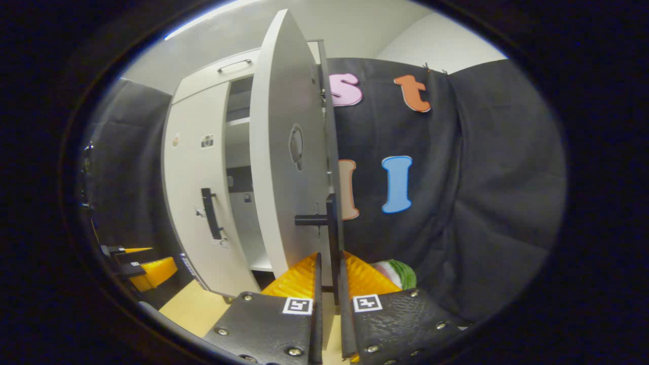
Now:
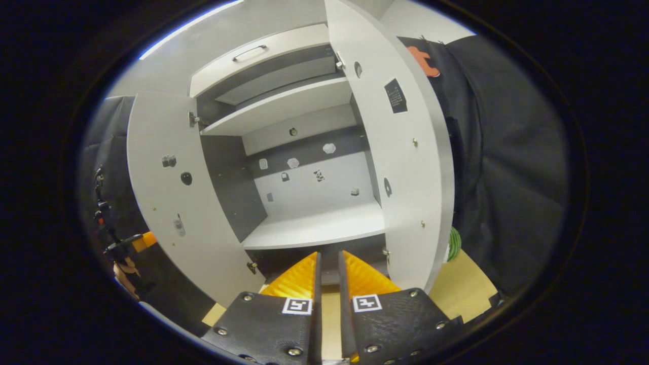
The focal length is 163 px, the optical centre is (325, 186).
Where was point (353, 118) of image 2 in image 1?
[324, 149]
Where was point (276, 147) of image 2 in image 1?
[243, 167]
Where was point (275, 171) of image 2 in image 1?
[239, 190]
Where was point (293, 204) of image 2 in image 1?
[251, 227]
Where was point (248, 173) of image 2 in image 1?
hidden
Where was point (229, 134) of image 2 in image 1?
hidden
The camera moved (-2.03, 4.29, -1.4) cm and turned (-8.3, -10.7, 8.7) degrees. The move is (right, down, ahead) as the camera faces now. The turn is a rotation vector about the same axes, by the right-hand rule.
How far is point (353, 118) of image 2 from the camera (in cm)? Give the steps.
In image 1: (324, 149)
Lens distortion: too large to triangulate
Depth ≈ 47.6 cm
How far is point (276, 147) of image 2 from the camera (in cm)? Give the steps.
In image 1: (243, 167)
Lens distortion: too large to triangulate
Depth ≈ 53.2 cm
